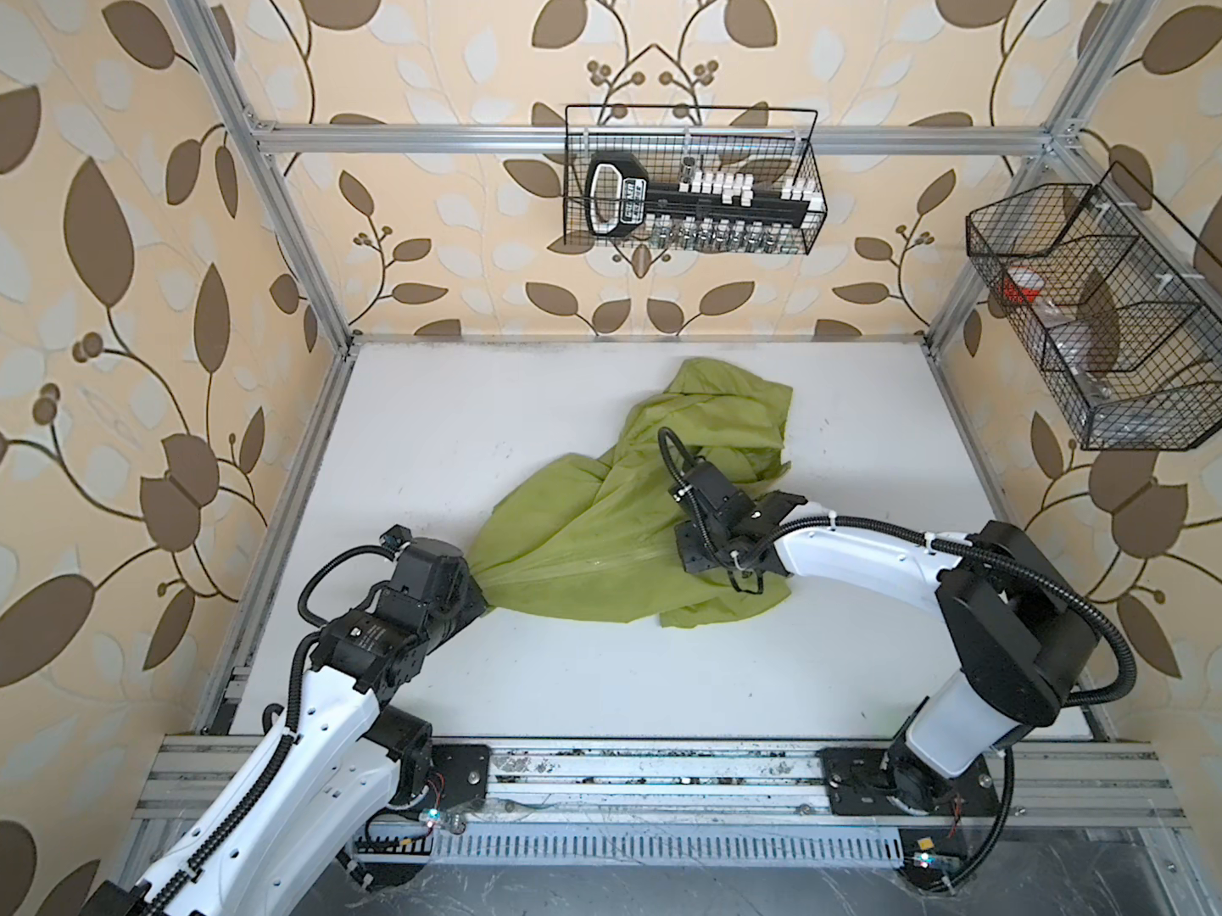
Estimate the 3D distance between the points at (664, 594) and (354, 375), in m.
0.716
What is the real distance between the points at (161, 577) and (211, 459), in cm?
16.8
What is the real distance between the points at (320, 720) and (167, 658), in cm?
43.4
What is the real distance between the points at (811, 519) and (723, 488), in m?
0.117
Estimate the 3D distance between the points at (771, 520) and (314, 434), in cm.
86.5
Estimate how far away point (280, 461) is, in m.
1.057
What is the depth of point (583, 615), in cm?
86.3
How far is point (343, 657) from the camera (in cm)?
55.6
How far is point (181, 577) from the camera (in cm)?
81.7
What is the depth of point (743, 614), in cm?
85.2
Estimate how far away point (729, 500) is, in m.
0.714
